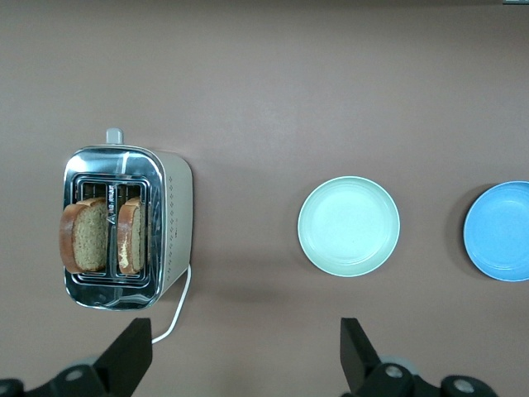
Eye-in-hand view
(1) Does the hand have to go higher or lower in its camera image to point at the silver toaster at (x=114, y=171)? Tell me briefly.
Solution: Direction: up.
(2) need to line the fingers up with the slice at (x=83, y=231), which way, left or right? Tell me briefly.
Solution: Left, I think.
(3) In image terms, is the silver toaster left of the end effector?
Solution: yes
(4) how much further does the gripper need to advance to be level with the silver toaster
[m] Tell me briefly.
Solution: 0.307 m from the fingertips.
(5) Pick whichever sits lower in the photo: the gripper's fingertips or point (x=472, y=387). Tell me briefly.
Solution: In the photo, point (x=472, y=387) appears lower than the gripper's fingertips.
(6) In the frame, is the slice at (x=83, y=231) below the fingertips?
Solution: No.
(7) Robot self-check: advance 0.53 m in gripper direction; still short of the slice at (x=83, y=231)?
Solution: no
